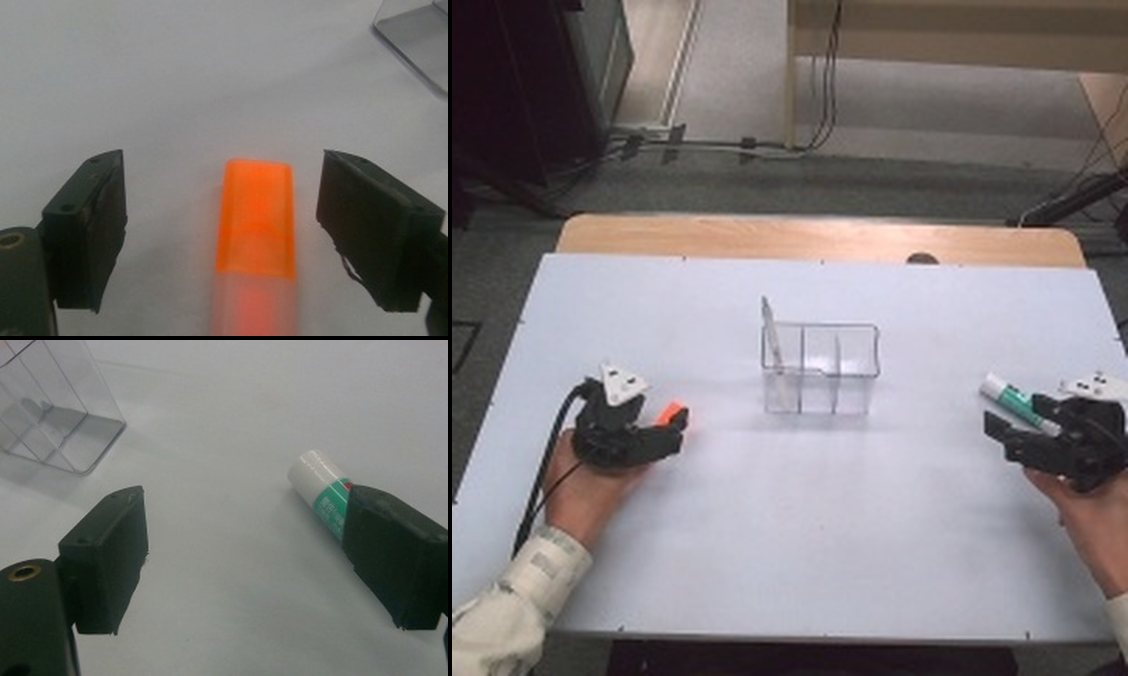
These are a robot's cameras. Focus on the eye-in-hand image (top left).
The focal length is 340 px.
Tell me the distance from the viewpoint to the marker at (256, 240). 108 millimetres
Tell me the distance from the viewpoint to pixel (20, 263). 56 millimetres
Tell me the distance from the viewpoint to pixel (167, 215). 126 millimetres
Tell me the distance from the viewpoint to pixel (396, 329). 113 millimetres
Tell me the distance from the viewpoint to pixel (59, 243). 63 millimetres
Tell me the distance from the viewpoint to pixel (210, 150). 142 millimetres
